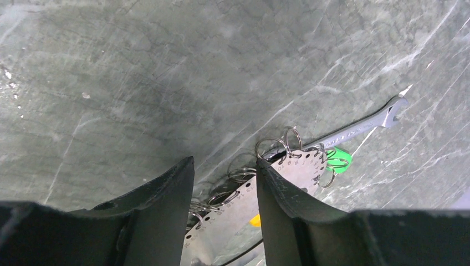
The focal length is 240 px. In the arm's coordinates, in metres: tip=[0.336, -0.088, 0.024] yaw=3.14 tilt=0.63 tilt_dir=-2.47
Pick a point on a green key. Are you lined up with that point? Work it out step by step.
Green key: pixel (340, 158)
Spot straight below the gripper: (215, 151)
Error right in the picture ≈ 0.127 m
Error up in the picture ≈ -0.043 m
Picture right, in the arm's axes = (cos(yaw), sin(yaw)) = (cos(3.14), sin(3.14)) = (-1.000, 0.002)
Picture up, in the arm's axes = (-sin(yaw), cos(yaw)) = (-0.002, -1.000)
Move = error right * picture right + error up * picture up = 0.127 * (-1.000, 0.002) + (-0.043) * (-0.002, -1.000) = (-0.127, 0.043) m
Target = tip + move = (0.336, -0.088) + (-0.127, 0.043) = (0.209, -0.045) m
Distance to move = sqrt((-0.127)^2 + 0.043^2) = 0.134 m
Lined up (within 0.02 m)? 0.134 >= 0.02, so no
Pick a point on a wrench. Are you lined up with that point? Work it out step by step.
Wrench: pixel (382, 119)
Spot straight below the gripper: (215, 151)
Error right in the picture ≈ 0.175 m
Error up in the picture ≈ -0.011 m, ignoring height (the point only appears above the landing spot because of the viewpoint)
Picture right, in the arm's axes = (cos(yaw), sin(yaw)) = (cos(3.14), sin(3.14)) = (-1.000, 0.002)
Picture up, in the arm's axes = (-sin(yaw), cos(yaw)) = (-0.002, -1.000)
Move = error right * picture right + error up * picture up = 0.175 * (-1.000, 0.002) + (-0.011) * (-0.002, -1.000) = (-0.175, 0.011) m
Target = tip + move = (0.336, -0.088) + (-0.175, 0.011) = (0.161, -0.077) m
Distance to move = sqrt((-0.175)^2 + 0.011^2) = 0.175 m
Lined up (within 0.02 m)? 0.175 >= 0.02, so no
